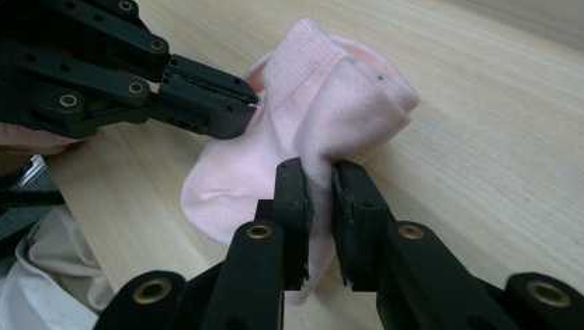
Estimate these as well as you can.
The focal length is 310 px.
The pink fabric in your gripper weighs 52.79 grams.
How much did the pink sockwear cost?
Can't tell from the photo
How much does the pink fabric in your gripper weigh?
It weighs 52.79 grams.
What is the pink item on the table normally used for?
Covering a foot
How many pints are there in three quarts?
There are six pints in three quarts.
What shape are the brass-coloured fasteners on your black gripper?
They are round.
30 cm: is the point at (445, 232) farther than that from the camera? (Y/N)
N
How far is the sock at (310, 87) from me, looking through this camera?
9.4 cm, roughly.
